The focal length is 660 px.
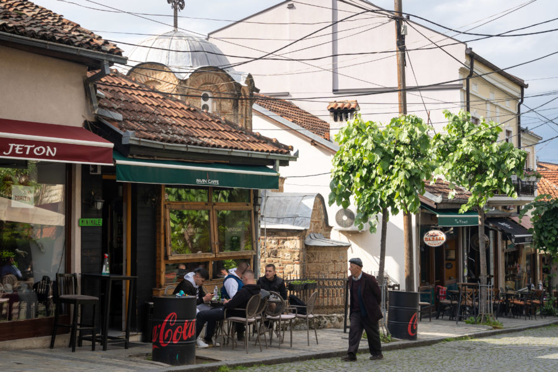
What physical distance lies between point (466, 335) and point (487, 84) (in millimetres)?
15872

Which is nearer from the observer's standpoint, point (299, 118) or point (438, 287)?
point (438, 287)

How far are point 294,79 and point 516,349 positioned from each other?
63.6ft

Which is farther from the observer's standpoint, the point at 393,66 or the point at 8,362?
the point at 393,66

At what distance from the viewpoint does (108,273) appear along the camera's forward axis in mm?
10953

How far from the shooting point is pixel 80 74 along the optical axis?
1082 centimetres

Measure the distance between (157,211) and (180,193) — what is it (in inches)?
24.4

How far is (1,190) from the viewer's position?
986cm

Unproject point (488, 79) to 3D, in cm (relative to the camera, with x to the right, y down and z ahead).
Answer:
(897, -458, 2819)

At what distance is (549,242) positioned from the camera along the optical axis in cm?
2169

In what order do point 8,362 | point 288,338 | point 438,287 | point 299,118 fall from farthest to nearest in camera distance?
1. point 299,118
2. point 438,287
3. point 288,338
4. point 8,362

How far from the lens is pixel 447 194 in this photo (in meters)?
22.0

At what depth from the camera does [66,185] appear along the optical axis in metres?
10.7

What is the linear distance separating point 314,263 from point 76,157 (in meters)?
10.4

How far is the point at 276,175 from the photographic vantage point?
13.5 m

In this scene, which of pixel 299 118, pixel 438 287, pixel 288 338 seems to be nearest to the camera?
pixel 288 338

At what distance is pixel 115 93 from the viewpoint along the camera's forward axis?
12.7m

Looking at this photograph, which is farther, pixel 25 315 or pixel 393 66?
pixel 393 66

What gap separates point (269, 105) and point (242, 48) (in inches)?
261

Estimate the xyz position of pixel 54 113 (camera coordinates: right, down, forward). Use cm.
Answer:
(-353, -115, 1034)

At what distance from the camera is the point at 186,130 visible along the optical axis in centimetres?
1263

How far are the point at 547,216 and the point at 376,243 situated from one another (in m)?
5.75

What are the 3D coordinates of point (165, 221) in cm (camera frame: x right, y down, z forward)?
(-207, 65, 1197)
